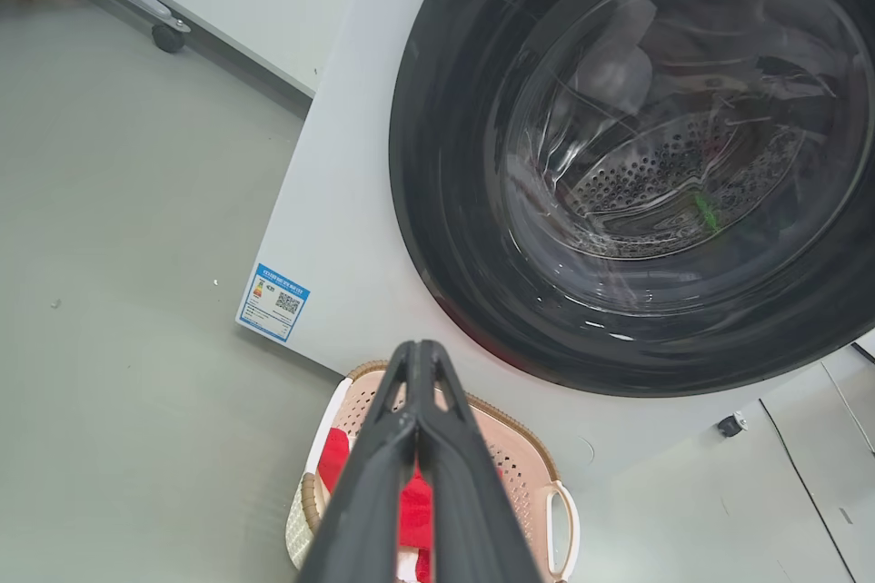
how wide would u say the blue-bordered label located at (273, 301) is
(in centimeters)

7.2 centimeters wide.

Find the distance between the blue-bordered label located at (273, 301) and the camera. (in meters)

It's 0.571 meters away.

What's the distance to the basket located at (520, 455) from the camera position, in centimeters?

The camera is 56.0 centimeters from the basket located at (520, 455).

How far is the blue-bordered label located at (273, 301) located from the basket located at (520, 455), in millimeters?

Around 370 millimeters, point to point.

